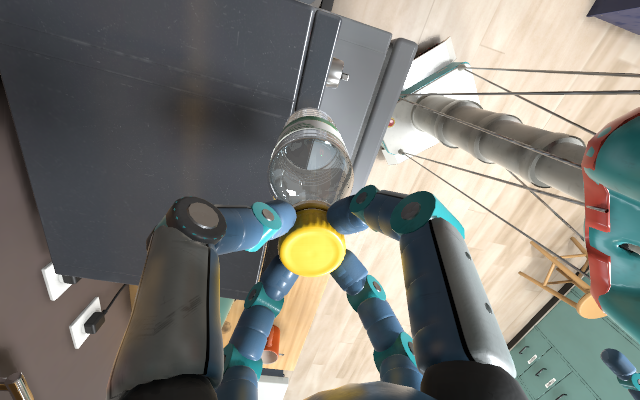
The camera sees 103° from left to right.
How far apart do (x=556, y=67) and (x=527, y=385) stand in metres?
2.52

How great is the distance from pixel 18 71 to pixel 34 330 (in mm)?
478

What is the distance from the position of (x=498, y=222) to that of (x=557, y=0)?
4.149 ft

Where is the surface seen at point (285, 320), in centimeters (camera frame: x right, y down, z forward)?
(-12.1, 42.2, 89.2)

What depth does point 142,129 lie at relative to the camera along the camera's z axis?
1.042ft

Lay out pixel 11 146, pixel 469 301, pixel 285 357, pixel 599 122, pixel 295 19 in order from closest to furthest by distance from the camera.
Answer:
pixel 469 301
pixel 295 19
pixel 11 146
pixel 285 357
pixel 599 122

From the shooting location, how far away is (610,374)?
1725mm

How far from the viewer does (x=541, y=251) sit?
1828 millimetres

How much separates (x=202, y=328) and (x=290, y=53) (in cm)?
30.6

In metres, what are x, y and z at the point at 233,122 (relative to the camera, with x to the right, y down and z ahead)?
(-0.108, -0.097, 0.319)

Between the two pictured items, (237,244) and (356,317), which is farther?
(356,317)

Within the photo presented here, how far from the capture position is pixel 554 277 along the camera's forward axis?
6.886 ft

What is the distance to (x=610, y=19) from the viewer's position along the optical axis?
4.021ft

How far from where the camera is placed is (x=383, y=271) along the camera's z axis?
1973 millimetres

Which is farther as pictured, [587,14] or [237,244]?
[587,14]

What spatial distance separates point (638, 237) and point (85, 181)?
77.9 cm

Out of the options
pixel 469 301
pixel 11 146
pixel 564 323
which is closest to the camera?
pixel 469 301

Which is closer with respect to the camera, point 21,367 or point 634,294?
point 634,294

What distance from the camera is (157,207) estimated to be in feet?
1.21

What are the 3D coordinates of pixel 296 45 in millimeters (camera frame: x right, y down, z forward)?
(-26, -172, 284)

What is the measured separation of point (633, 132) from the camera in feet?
0.97

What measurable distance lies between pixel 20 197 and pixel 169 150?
11.29 inches

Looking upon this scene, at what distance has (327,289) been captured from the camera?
80.10 inches
